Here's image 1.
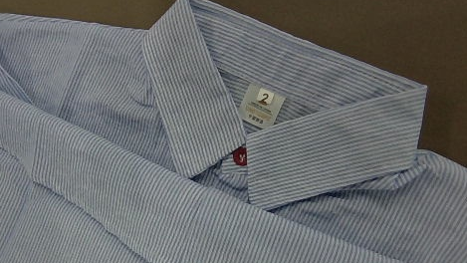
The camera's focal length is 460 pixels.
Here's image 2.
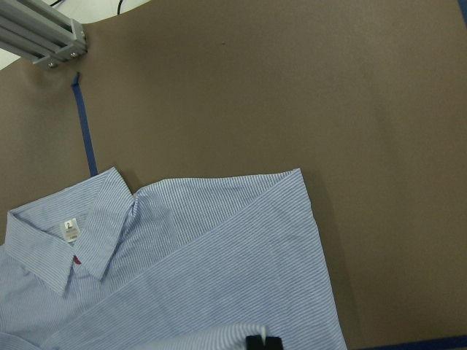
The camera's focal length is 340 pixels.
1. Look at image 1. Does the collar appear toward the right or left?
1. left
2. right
2
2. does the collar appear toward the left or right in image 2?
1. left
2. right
1
